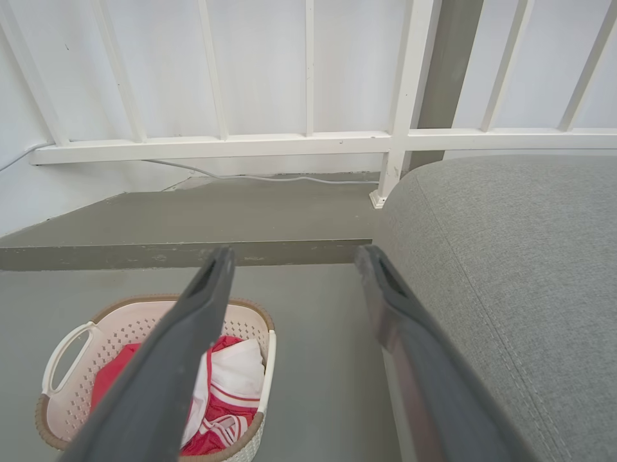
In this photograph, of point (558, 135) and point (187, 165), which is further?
point (187, 165)

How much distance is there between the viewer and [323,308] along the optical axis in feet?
2.14

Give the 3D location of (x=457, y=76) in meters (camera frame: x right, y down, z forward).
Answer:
(0.400, -0.416, 0.862)

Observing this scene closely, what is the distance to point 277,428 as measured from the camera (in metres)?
0.47

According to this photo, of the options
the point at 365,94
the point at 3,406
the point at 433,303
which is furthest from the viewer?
the point at 365,94

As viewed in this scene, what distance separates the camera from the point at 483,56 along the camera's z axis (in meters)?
0.80

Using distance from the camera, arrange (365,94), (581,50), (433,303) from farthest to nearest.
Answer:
(365,94) → (581,50) → (433,303)

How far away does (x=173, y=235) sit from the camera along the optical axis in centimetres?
73.2

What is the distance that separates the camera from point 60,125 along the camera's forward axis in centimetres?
67.7

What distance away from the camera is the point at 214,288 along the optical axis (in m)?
0.09

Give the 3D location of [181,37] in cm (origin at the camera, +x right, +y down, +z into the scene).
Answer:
(-33.0, -50.7, 78.4)

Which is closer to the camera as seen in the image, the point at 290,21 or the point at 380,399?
the point at 380,399

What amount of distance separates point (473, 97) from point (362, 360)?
0.74 metres

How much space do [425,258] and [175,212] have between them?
0.67 metres

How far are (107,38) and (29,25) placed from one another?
204 mm

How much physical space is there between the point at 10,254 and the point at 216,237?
1.698 ft

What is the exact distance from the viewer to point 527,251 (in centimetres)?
28.6

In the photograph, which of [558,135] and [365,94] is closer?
[558,135]

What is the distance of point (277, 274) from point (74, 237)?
51.1 centimetres

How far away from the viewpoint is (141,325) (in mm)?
502

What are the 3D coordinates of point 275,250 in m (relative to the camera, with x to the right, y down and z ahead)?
(-0.077, 0.046, 0.729)

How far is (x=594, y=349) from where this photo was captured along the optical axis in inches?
8.29

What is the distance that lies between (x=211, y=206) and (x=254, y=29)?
47.8cm
